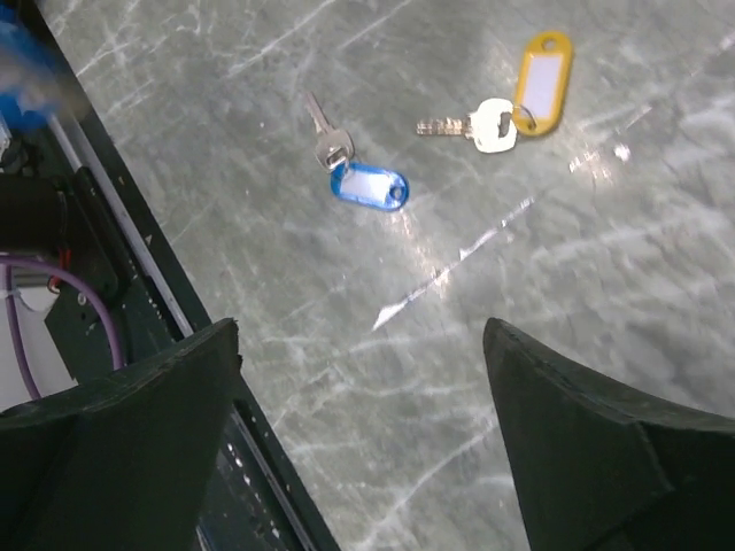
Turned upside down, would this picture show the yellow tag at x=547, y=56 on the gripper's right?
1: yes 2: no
2
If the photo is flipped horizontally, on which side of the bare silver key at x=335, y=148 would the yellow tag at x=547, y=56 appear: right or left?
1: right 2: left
2
